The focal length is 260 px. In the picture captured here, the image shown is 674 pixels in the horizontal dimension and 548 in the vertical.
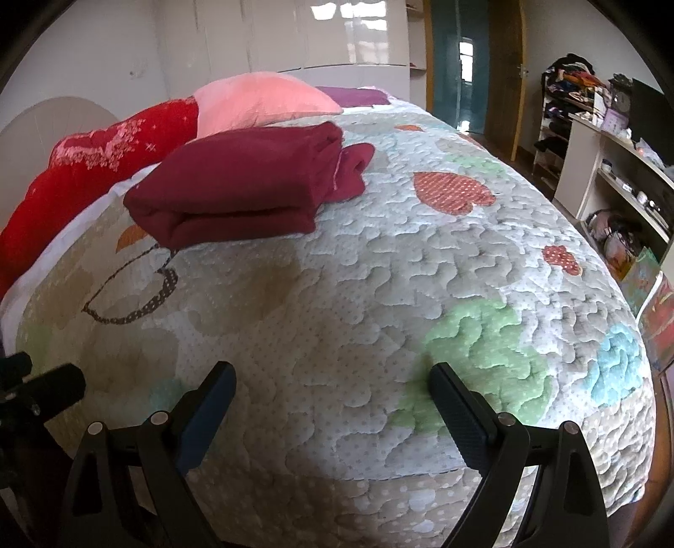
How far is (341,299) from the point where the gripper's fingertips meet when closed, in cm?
3.9

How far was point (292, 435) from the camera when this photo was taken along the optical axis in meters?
0.103

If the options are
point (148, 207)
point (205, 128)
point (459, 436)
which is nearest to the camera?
point (459, 436)

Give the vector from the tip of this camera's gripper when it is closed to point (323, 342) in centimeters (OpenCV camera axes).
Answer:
(-0.6, -0.9, 0.4)

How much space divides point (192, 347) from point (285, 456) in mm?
84

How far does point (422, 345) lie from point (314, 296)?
68 mm

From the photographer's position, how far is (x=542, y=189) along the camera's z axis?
1.417 metres

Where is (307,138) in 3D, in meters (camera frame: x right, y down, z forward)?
(-0.018, -0.104, 0.156)

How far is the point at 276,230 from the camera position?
0.192 meters

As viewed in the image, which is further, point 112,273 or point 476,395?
point 112,273

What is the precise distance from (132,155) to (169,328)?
67.7 cm

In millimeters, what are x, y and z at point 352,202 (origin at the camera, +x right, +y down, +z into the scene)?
(18, -80, 229)

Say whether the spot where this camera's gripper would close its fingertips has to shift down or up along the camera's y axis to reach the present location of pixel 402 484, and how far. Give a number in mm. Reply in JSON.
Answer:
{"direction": "down", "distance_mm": 49}

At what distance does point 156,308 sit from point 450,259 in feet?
0.704

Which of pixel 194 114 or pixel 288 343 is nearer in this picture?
pixel 288 343

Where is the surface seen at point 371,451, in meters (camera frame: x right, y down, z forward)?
(0.017, 0.071, 0.097)

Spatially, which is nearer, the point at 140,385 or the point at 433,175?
the point at 140,385

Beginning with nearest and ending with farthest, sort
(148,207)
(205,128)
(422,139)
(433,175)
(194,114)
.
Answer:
(148,207), (433,175), (422,139), (205,128), (194,114)

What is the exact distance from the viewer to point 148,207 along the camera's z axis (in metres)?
0.158

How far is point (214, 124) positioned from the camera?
527 millimetres

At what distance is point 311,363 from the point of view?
126 millimetres

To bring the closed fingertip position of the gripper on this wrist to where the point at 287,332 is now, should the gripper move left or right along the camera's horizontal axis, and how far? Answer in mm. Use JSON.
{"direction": "left", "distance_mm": 26}

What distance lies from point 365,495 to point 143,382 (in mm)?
139

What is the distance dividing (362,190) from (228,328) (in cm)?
17.0

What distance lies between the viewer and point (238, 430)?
105 millimetres

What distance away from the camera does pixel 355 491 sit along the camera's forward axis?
0.087 m

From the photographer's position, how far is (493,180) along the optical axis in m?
0.252
